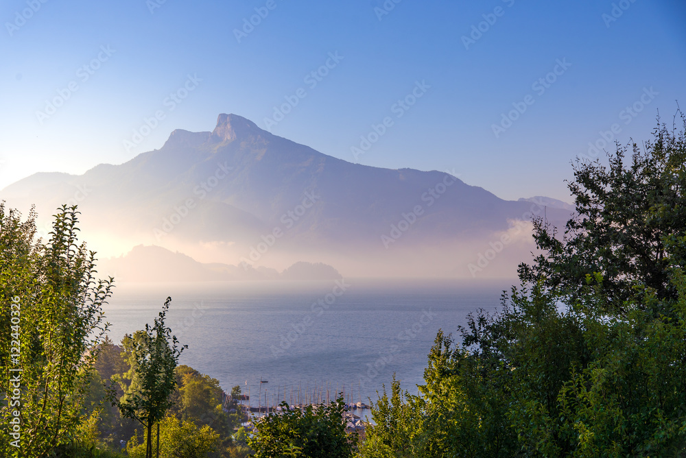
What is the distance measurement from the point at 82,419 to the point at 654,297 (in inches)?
491

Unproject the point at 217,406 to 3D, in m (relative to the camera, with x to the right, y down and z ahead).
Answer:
(-14.08, 19.94, 48.28)

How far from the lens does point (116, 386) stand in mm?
58938

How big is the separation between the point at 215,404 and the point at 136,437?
9.77m

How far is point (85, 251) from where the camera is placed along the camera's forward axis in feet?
33.0

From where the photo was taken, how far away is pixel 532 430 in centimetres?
666

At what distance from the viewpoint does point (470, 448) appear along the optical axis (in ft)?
29.3

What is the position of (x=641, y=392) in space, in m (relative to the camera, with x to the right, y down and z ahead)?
(4.83, 2.65, 6.95)

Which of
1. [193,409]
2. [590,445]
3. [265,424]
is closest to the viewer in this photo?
[590,445]

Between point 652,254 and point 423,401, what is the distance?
9864mm

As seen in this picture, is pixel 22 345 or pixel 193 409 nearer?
pixel 22 345

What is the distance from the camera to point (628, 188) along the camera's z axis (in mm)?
16266

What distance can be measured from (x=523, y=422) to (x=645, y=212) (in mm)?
11219

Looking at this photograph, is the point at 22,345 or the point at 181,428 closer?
the point at 22,345

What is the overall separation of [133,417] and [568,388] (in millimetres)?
14194

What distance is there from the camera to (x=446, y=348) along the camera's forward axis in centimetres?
1748

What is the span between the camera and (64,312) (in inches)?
361

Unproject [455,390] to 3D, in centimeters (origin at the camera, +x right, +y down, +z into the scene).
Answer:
(331, 473, 1258)

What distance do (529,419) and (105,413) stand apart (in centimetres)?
4711

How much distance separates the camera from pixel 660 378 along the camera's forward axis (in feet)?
22.2

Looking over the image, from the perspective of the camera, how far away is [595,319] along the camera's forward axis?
8344mm

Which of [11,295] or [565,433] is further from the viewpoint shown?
[11,295]

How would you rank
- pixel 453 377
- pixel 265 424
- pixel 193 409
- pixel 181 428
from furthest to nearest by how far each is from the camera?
pixel 193 409 → pixel 181 428 → pixel 453 377 → pixel 265 424
